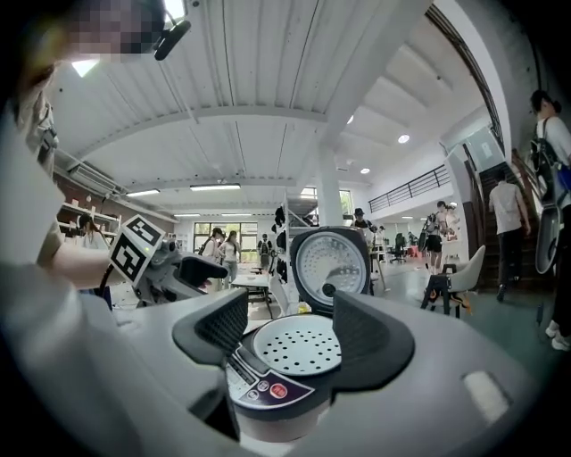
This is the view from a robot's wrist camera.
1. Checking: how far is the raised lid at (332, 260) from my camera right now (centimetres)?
roughly 38.4 cm
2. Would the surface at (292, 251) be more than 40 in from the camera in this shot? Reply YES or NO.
NO
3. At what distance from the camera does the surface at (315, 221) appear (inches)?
roughly 83.4 in
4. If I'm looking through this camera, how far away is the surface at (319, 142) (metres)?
roughly 1.702 m
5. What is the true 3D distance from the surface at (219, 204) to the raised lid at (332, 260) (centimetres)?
roughly 487.5 cm
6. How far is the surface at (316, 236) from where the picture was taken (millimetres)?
roughly 403 mm
